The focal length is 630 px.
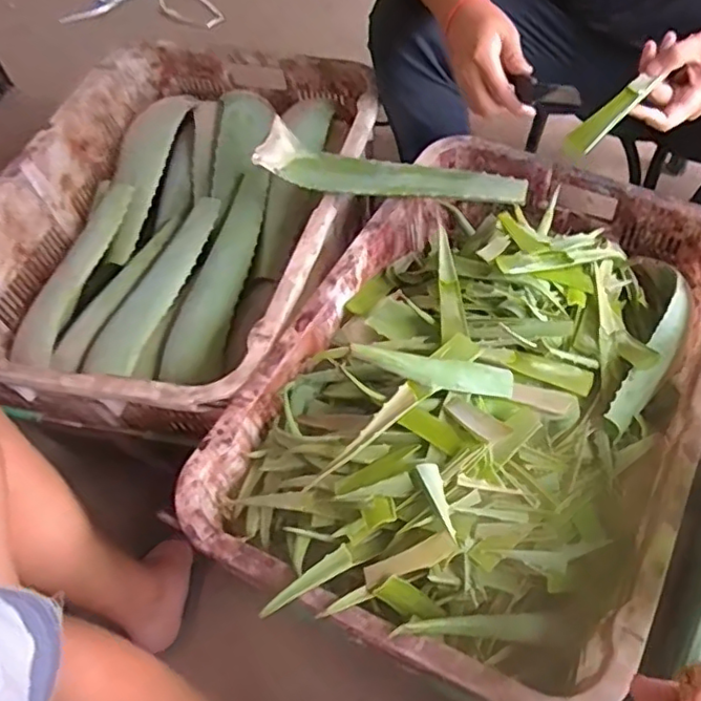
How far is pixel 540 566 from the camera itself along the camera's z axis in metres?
0.578

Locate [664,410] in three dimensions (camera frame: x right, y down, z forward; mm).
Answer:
(383, 74, 714)

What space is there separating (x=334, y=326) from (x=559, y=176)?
40.2 centimetres

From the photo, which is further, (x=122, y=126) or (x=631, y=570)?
(x=122, y=126)

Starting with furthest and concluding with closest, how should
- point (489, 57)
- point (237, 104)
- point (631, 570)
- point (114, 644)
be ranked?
point (237, 104) > point (489, 57) > point (631, 570) > point (114, 644)

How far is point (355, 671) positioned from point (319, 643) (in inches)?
2.62

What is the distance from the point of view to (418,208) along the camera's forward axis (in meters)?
0.931

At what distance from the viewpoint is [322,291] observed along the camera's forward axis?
80.2 centimetres

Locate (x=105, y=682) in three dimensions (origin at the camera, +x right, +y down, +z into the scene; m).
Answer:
(-0.166, 0.231, 0.466)

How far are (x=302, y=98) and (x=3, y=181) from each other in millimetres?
492

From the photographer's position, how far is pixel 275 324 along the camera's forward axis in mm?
792

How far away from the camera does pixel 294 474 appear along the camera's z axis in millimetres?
687

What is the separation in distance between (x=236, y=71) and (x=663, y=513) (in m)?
0.999

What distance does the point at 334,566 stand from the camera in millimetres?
599

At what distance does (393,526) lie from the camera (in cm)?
61.4

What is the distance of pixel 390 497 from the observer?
0.601m

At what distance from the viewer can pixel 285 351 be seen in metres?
0.749

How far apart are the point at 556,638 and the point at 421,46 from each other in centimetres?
79.3

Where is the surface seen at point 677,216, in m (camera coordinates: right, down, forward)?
(0.461, -0.189, 0.830)

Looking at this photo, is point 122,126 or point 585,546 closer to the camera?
point 585,546

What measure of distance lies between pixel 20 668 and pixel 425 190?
683mm

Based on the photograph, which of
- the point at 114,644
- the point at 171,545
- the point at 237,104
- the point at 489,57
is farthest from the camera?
the point at 237,104

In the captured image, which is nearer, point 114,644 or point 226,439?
point 114,644
